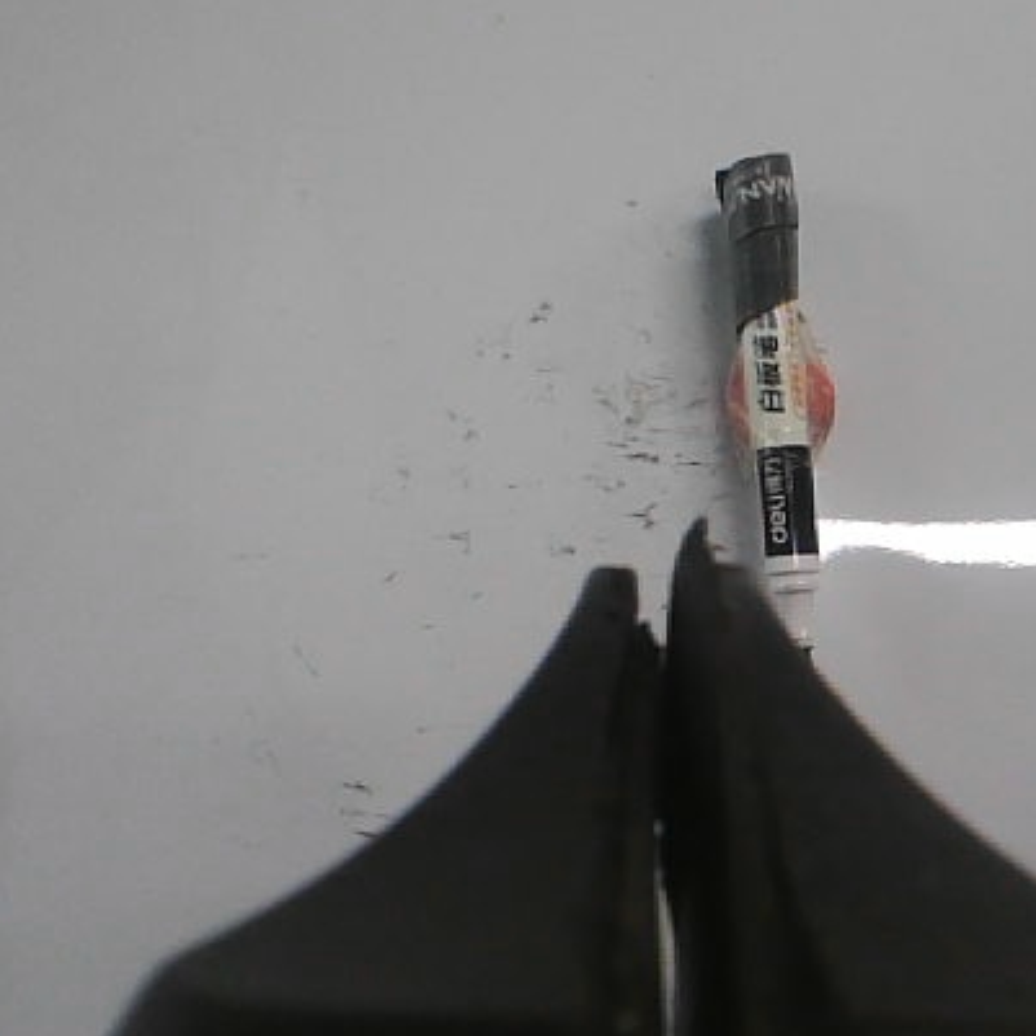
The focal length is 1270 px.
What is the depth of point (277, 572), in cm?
34.6
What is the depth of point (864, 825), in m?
0.071
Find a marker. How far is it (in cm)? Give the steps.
Pixel: (781, 393)
Opposite edges: (729, 404), (832, 398)
Size in pixels = sqrt((832 - 729)^2 + (404 - 398)^2) = 103 px
True size: about 2.8 cm
Distance from the camera = focal length * true size / size in pixels = 1270 * 2.8 / 103 = 34.5 cm
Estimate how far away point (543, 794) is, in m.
0.074
